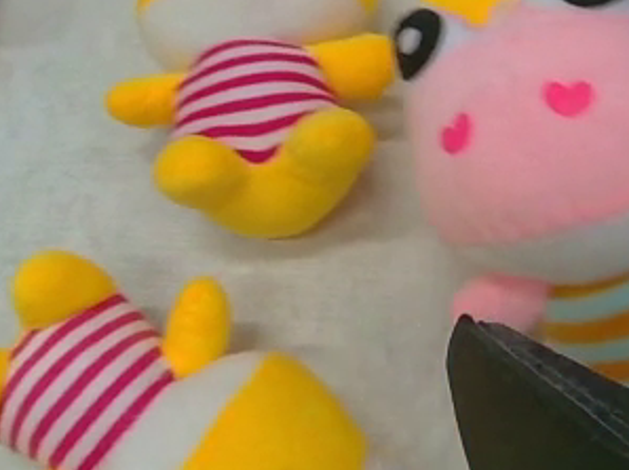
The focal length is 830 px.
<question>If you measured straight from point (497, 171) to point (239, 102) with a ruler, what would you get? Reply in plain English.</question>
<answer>My estimate is 0.136 metres.</answer>
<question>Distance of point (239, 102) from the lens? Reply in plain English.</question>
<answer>About 0.374 metres from the camera.</answer>
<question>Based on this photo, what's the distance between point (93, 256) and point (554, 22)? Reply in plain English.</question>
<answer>I get 0.255 metres.</answer>
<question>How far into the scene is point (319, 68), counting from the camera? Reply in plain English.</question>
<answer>Estimated at 0.391 metres.</answer>
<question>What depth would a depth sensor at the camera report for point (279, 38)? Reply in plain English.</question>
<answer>The camera is 0.391 metres from point (279, 38).</answer>
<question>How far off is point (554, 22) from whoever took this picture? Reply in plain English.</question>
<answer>Point (554, 22) sits about 0.285 metres away.</answer>
